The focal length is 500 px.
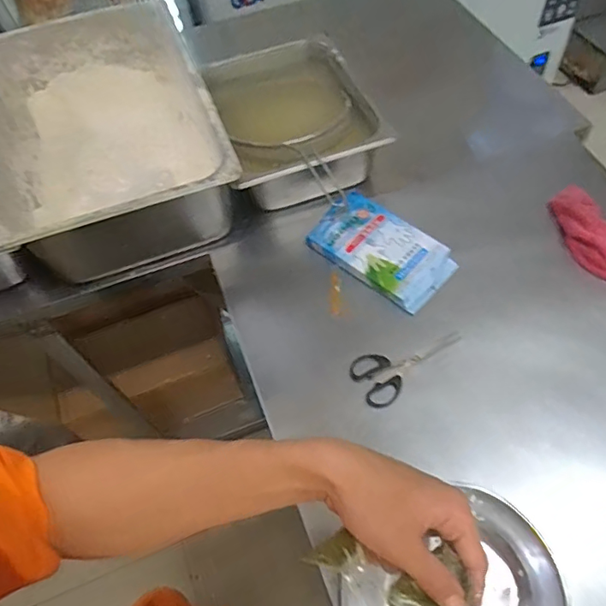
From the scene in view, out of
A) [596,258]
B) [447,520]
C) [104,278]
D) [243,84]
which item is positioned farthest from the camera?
[243,84]

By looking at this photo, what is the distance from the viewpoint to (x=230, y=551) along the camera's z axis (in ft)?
4.545

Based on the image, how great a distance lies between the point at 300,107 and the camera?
3.262 ft

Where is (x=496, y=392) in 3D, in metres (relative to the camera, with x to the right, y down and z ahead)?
(0.255, 0.119, 0.643)

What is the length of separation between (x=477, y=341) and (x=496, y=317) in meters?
0.048

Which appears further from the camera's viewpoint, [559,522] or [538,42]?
[538,42]

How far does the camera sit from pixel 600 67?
7.186 feet

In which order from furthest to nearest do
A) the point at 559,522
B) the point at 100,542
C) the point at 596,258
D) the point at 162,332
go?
the point at 162,332, the point at 596,258, the point at 559,522, the point at 100,542

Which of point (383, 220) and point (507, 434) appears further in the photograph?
point (383, 220)

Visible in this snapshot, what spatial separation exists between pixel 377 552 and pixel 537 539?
320 mm

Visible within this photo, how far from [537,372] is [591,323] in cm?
10.7

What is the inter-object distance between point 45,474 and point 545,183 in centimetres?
82.4

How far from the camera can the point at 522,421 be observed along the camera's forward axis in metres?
0.627

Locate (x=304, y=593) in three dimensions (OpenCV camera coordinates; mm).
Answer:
(4, 754, 1268)

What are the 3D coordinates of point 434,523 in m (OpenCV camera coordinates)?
(0.085, 0.143, 0.314)

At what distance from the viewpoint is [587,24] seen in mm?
2070

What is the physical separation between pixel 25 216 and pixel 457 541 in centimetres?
81.4

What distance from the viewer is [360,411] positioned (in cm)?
64.4

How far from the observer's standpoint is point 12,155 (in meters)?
0.825

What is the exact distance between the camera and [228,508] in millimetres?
358

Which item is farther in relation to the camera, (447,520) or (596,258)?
(596,258)

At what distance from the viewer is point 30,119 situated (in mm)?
1012

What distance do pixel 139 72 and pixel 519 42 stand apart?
1.691 metres
